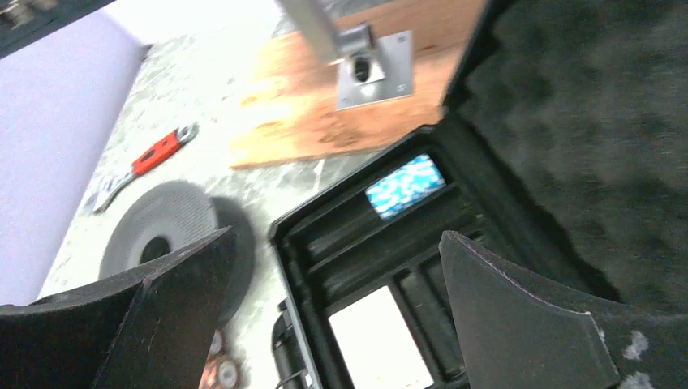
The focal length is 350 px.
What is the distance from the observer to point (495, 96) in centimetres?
28.9

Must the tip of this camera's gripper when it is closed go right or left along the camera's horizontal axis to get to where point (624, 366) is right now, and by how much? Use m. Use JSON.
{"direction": "right", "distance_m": 0.048}

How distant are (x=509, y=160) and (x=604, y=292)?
0.383 feet

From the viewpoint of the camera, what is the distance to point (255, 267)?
436mm

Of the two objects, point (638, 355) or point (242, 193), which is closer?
point (638, 355)

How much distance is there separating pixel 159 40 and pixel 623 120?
0.838m

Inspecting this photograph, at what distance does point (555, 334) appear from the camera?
0.066 metres

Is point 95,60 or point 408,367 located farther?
point 95,60

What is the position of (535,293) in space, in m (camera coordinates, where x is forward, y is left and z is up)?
(0.080, -0.042, -0.023)

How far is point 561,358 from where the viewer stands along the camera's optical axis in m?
0.064

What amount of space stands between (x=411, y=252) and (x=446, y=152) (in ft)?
0.334

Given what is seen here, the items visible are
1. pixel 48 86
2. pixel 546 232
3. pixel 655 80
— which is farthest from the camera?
pixel 48 86

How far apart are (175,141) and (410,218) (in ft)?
1.393

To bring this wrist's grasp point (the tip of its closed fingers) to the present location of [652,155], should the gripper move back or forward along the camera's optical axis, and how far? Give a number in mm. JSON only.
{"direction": "forward", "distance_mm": 46}

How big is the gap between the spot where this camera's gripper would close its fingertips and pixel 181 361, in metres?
0.071

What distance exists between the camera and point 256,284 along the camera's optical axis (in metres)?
0.427

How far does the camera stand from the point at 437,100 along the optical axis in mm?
397

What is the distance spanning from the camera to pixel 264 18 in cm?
61.3

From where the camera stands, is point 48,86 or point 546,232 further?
point 48,86

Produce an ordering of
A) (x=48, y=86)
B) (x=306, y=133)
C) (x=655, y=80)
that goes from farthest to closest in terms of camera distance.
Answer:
1. (x=48, y=86)
2. (x=306, y=133)
3. (x=655, y=80)

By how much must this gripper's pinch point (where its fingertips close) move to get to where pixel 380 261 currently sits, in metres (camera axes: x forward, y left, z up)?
(0.209, -0.036, -0.051)

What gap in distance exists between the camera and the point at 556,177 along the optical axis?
0.838 feet

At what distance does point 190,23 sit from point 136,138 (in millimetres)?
248

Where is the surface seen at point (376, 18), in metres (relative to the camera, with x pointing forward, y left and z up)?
(0.480, -0.035, 0.239)

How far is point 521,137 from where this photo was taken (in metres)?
0.277

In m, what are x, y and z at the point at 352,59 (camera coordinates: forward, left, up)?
(0.405, -0.002, 0.154)

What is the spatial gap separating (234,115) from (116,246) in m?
0.249
